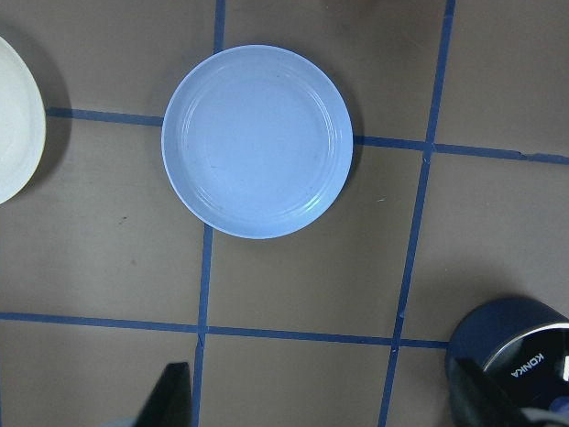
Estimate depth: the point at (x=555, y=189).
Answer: around 499 mm
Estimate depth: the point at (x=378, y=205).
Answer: around 495 mm
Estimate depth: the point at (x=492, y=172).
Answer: around 492 mm
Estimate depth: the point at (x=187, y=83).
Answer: around 441 mm
